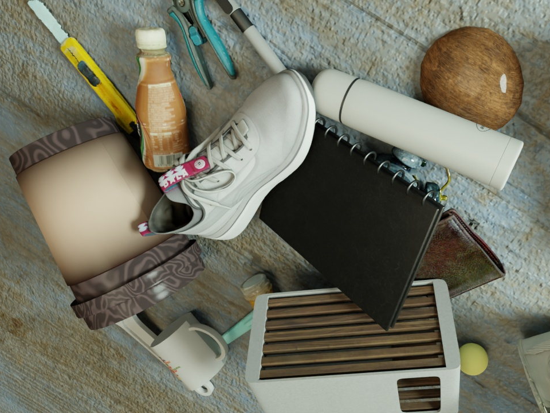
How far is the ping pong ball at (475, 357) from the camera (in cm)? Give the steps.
Opposite edges: (473, 342), (473, 375)
Real size ≈ 4.3 cm
Apparent size = 375 - 342 = 33 px
Focal length ≈ 530 px
Depth = focal length * real size / apparent size = 530 * 4.3 / 33 = 69.1 cm
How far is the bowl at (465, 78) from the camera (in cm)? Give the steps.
Opposite edges: (419, 79), (523, 79)
Real size ≈ 10.6 cm
Apparent size = 523 - 419 = 104 px
Depth = focal length * real size / apparent size = 530 * 10.6 / 104 = 54.0 cm
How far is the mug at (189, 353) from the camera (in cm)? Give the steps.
Opposite edges: (157, 336), (212, 392)
Real size ≈ 11.9 cm
Apparent size = sqrt((212 - 157)^2 + (392 - 336)^2) = 78 px
Depth = focal length * real size / apparent size = 530 * 11.9 / 78 = 80.9 cm
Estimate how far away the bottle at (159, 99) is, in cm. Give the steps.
Opposite edges: (149, 28), (168, 170)
Real size ≈ 17.2 cm
Apparent size = sqrt((168 - 149)^2 + (170 - 28)^2) = 143 px
Depth = focal length * real size / apparent size = 530 * 17.2 / 143 = 63.7 cm
